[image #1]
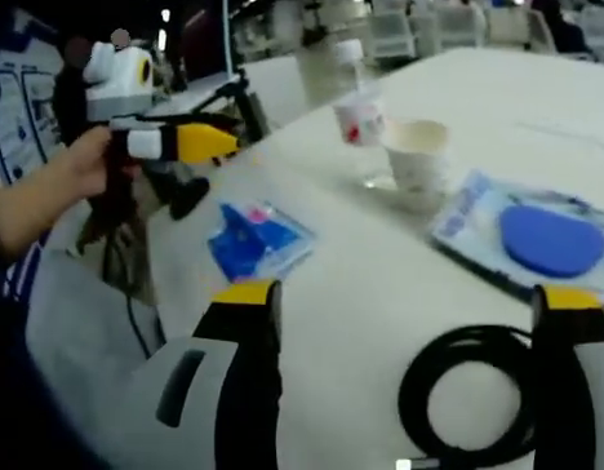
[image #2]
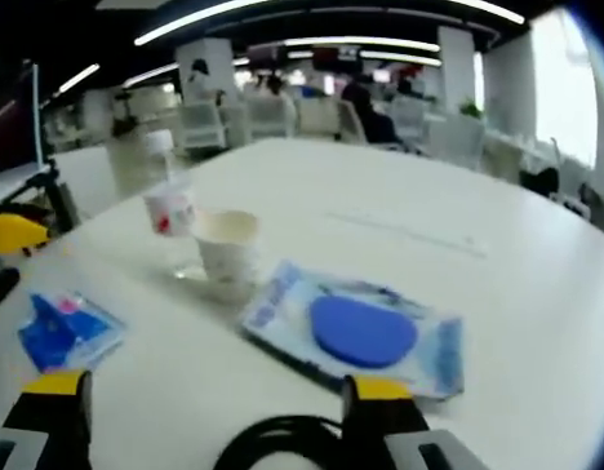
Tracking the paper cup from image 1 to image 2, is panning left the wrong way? No.
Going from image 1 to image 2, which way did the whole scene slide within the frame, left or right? Left.
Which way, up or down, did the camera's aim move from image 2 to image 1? Down.
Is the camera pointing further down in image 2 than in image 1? No.
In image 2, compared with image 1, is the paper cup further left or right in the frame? Left.
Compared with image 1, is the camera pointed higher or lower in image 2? Higher.
